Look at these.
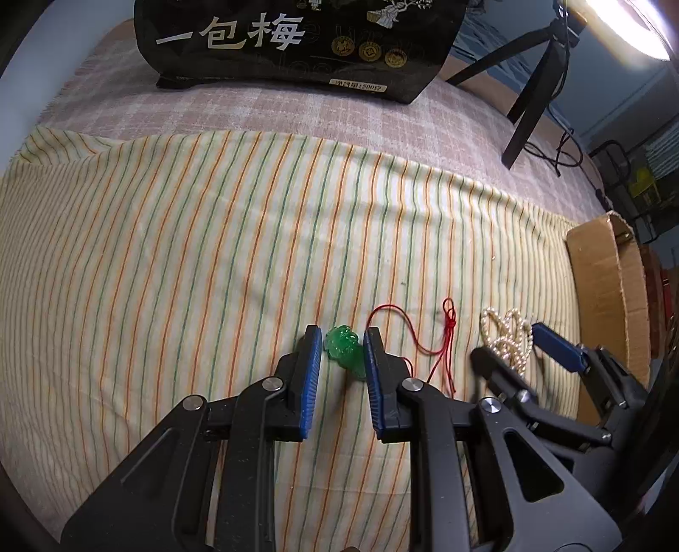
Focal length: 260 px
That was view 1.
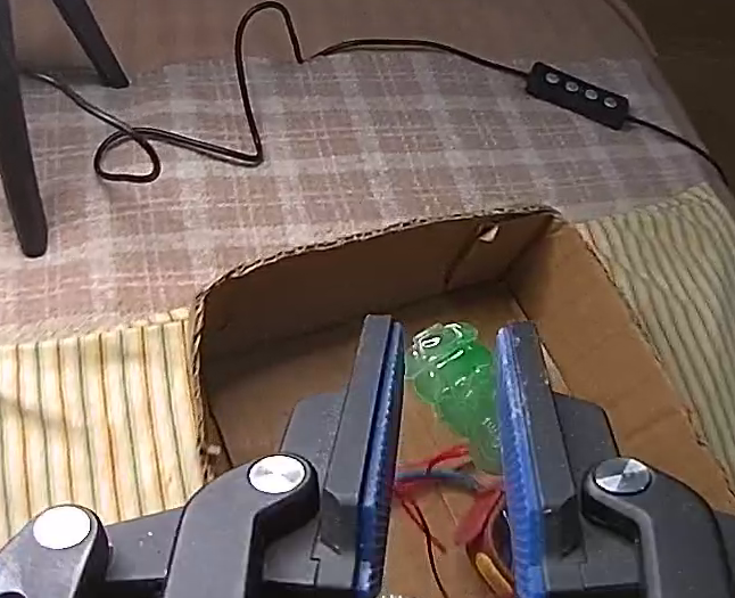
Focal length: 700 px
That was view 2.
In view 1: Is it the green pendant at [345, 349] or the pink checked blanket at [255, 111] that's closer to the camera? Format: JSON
{"estimate": "green pendant"}
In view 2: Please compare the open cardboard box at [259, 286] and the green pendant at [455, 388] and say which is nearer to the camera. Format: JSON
{"estimate": "green pendant"}
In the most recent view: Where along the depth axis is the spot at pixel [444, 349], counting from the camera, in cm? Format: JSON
{"estimate_cm": 14.0}
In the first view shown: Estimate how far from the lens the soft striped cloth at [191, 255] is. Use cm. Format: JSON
{"estimate_cm": 11.7}
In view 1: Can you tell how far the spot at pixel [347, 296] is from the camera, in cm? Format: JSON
{"estimate_cm": 13.2}
